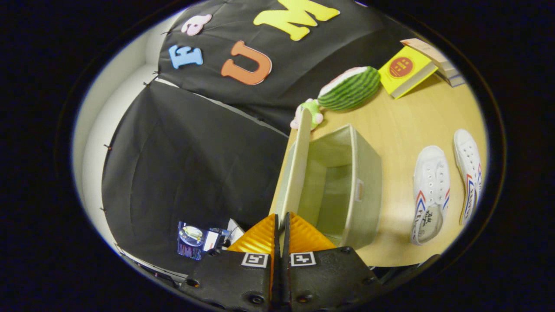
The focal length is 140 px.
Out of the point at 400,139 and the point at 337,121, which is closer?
the point at 400,139

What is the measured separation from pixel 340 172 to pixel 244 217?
0.995 m

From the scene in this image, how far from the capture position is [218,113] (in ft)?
3.524

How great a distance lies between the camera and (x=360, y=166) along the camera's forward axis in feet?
0.727

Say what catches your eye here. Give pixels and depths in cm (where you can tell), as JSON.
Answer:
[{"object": "wooden table", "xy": [403, 117]}, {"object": "lid", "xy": [299, 169]}, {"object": "storage box", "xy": [368, 182], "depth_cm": 23.4}]

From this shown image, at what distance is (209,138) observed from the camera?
1040 mm

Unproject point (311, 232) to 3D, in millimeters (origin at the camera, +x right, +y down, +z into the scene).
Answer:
(25, 68, 103)

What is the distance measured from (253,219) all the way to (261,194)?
0.266 metres

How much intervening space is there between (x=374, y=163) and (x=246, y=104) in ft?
3.579

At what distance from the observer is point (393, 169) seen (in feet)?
0.911

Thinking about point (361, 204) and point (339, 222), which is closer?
point (361, 204)

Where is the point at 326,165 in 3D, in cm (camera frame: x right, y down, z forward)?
(14.4, 1.4, 44.0)

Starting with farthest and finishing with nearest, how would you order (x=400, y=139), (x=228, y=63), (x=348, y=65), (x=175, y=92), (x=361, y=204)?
(x=175, y=92)
(x=228, y=63)
(x=348, y=65)
(x=400, y=139)
(x=361, y=204)

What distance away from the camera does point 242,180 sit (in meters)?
1.129

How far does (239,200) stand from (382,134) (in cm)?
110.6

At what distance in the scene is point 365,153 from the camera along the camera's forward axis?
24.9 cm

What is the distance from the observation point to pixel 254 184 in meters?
1.162

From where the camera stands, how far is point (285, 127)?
1.236 m
